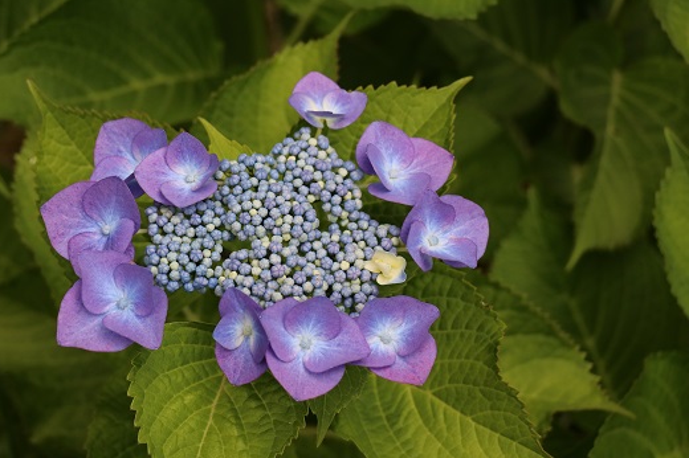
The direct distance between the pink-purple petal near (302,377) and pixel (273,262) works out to forty-one millimetres.
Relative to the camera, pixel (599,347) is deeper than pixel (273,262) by one hundred eighty-eight millimetres.
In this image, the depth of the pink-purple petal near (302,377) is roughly four hundred sixty-six millimetres.
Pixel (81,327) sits four hundred seventy-six millimetres from the camera.
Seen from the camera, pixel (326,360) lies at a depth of four hundred sixty-three millimetres.
